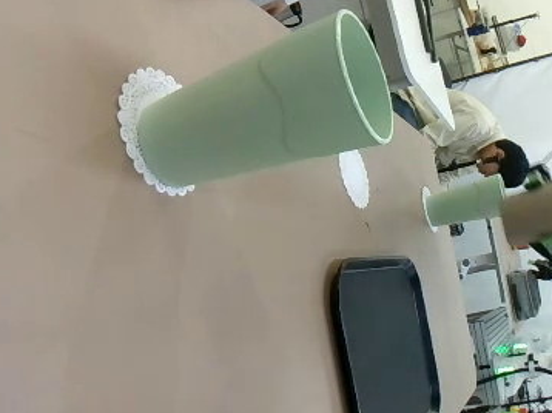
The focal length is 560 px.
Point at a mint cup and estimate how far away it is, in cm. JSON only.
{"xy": [310, 97], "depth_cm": 30.6}
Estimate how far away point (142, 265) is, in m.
0.344
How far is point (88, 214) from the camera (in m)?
0.308
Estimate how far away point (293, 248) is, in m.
0.548
